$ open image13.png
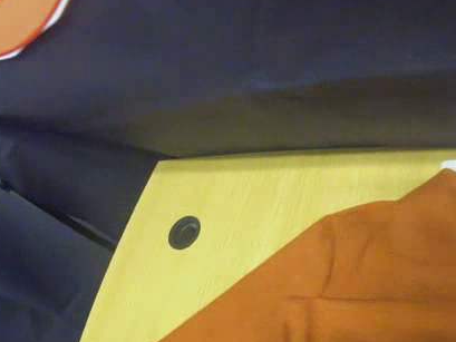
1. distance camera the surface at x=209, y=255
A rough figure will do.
That's 451 mm.
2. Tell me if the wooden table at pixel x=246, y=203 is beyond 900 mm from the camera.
no
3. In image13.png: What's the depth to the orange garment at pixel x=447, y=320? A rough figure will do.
Looks like 239 mm.
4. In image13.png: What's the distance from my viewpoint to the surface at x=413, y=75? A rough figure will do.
The surface at x=413, y=75 sits about 258 mm away.
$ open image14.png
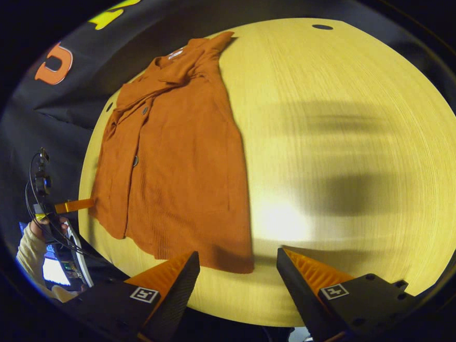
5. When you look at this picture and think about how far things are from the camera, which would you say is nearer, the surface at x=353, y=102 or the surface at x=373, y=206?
Going with the surface at x=373, y=206.
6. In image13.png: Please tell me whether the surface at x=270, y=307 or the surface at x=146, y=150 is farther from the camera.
The surface at x=146, y=150 is farther.
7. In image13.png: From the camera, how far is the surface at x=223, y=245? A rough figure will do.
About 451 mm from the camera.
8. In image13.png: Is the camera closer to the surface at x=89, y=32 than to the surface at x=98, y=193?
yes
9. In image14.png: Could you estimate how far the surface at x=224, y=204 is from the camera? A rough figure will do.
Close to 170 mm.
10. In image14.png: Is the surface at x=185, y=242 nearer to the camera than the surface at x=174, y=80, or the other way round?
That's the surface at x=185, y=242.
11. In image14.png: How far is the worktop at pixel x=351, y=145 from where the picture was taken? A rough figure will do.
It's about 136 mm away.
